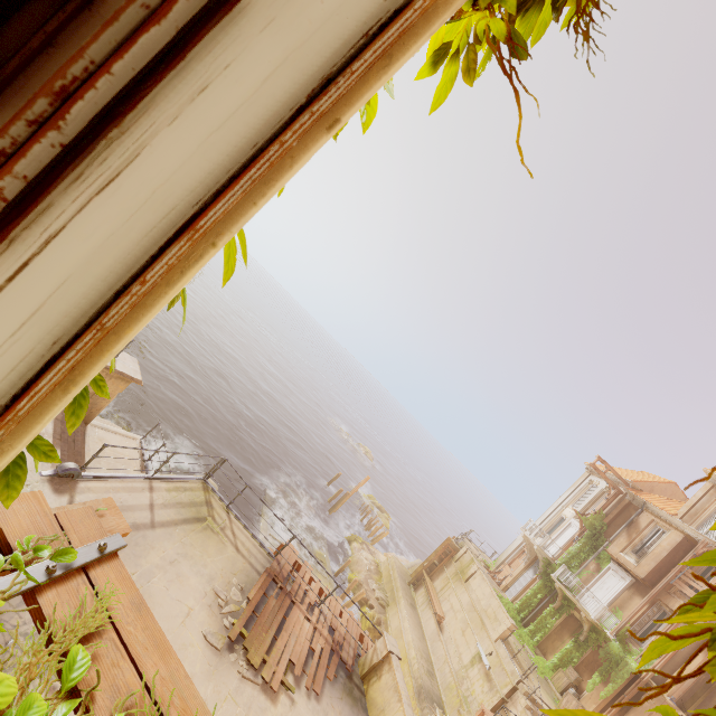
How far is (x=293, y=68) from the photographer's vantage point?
1.69 ft

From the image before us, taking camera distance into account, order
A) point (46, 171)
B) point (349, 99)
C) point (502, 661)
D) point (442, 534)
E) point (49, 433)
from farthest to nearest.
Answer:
point (442, 534), point (502, 661), point (49, 433), point (349, 99), point (46, 171)

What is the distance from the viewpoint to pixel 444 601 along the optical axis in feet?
85.1

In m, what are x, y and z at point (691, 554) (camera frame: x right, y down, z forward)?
(20.06, 11.79, 21.50)

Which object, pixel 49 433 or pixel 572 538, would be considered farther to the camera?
pixel 572 538

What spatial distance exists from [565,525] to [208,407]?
33.7 meters

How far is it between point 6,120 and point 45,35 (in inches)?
3.6

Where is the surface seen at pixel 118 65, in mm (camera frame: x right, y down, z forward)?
(-259, -316, 387)

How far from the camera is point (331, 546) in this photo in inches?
1304

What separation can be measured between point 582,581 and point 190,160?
33.2 metres

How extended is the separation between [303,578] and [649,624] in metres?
23.0

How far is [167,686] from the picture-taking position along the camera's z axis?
1807 millimetres

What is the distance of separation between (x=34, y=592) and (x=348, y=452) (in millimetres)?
68232

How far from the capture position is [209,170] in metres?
0.53

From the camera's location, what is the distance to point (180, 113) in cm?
45

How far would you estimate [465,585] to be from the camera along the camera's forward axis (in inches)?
1008

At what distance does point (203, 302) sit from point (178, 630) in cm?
7172

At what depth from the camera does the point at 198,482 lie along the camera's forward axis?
37.6ft

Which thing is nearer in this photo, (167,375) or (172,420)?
(172,420)

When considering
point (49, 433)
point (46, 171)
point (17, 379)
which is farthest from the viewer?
point (49, 433)

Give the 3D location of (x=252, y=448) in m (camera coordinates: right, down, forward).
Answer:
(-10.75, 9.16, 36.41)

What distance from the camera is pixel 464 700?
1927 cm

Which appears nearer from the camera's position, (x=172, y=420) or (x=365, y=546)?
(x=172, y=420)
